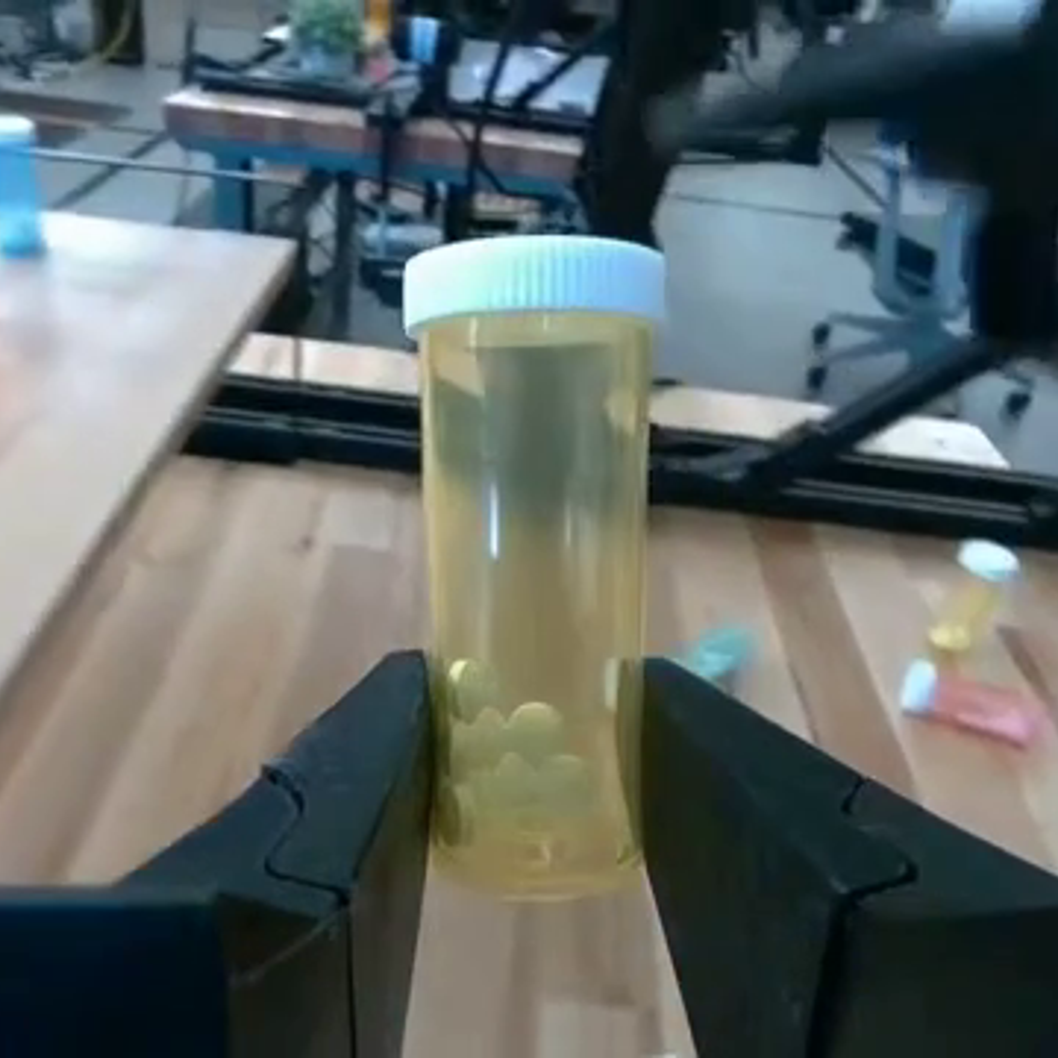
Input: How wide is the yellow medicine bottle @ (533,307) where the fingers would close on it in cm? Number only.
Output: 2.1
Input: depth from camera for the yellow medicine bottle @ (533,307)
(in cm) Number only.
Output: 9.1
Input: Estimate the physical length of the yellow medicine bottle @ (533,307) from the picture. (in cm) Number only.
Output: 6.4
